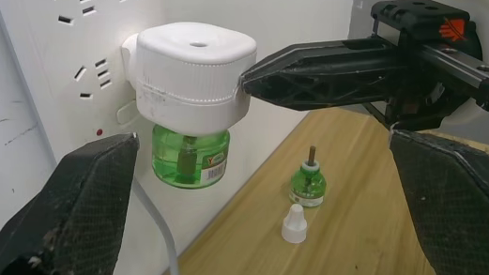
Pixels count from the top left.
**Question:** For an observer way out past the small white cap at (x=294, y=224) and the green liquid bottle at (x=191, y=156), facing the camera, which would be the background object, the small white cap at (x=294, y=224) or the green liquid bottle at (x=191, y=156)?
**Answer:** the green liquid bottle

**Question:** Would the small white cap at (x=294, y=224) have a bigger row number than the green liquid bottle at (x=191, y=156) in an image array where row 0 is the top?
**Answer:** yes

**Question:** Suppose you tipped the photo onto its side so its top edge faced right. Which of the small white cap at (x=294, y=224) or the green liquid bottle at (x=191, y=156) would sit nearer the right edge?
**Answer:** the green liquid bottle

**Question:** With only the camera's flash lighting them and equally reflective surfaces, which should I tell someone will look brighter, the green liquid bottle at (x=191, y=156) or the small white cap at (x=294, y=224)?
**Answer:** the green liquid bottle

